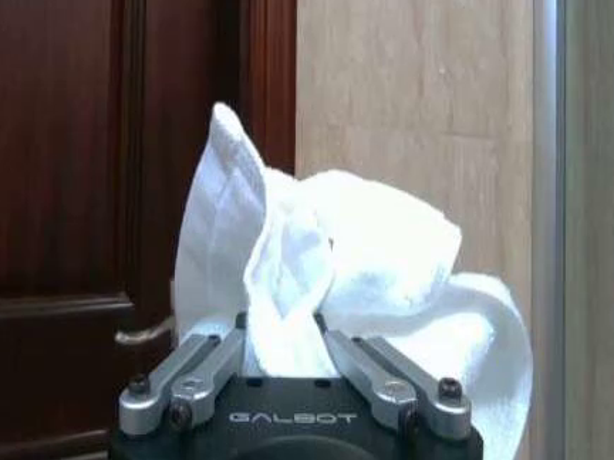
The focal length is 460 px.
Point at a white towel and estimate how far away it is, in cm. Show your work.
Position in the image: (282, 249)
Edge pixels: (186, 206), (529, 394)
Span in the image = √((529 − 186)² + (394 − 206)²) = 391 px
Actual span ≈ 17.8 cm
Depth = focal length × actual span ÷ span in the image = 460 × 17.8 ÷ 391 = 20.9 cm
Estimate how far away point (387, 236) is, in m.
0.223
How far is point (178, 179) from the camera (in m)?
0.688
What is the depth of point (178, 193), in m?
0.690
